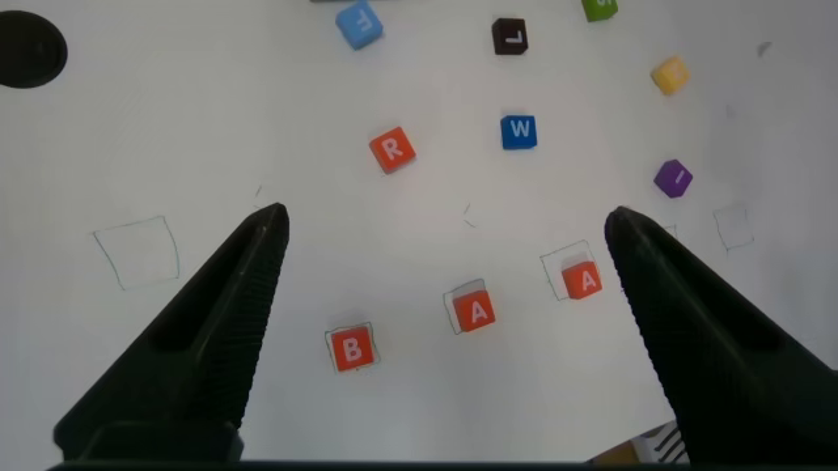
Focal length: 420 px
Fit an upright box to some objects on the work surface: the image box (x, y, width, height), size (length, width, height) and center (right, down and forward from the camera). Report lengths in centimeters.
blue letter cube: [500, 115, 37, 34]; [3.2, 3.1, 1.7]; [9.4, -9.8, 41.0] cm
black letter cube: [492, 18, 36, 37]; [3.1, 3.0, 1.8]; [8.6, -19.2, 41.4] cm
red letter cube: [562, 262, 40, 38]; [3.2, 3.2, 1.5]; [15.8, 4.4, 41.9] cm
purple letter cube: [655, 160, 38, 38]; [3.6, 3.2, 1.7]; [27.4, -6.1, 46.1] cm

